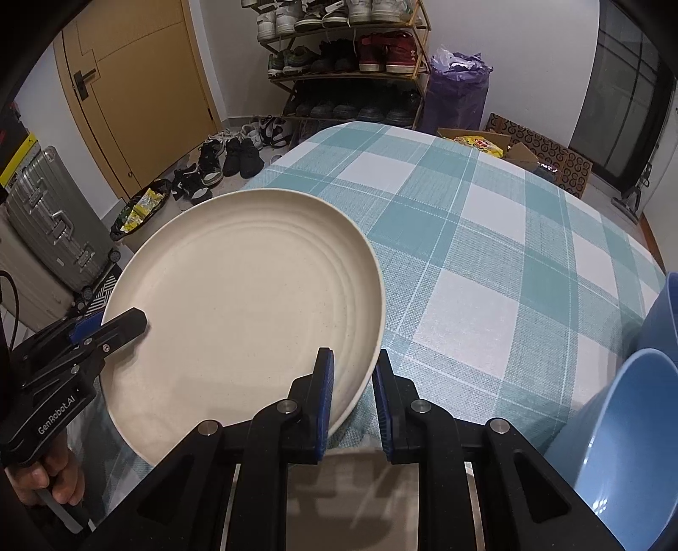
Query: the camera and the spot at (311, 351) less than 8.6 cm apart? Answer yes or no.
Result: no
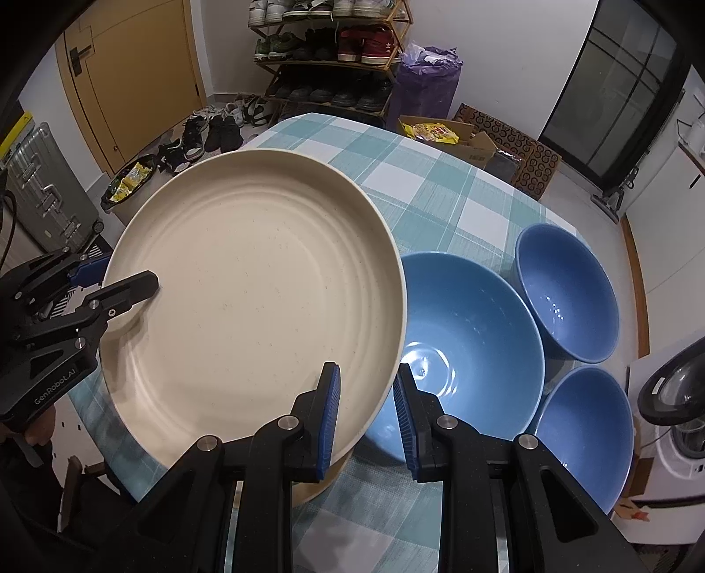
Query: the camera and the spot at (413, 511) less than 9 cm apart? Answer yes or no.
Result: no
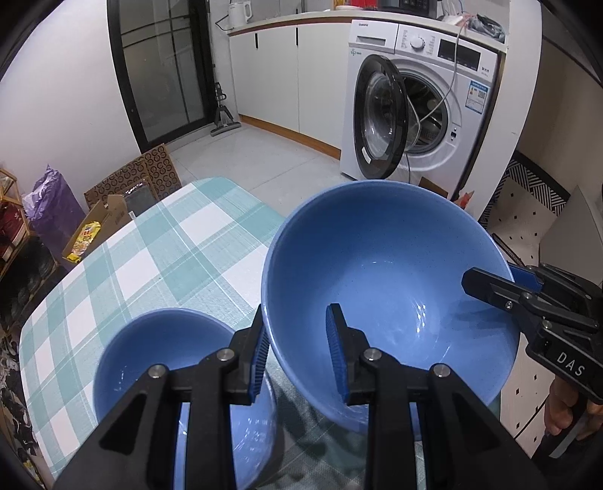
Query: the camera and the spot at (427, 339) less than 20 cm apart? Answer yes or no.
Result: yes
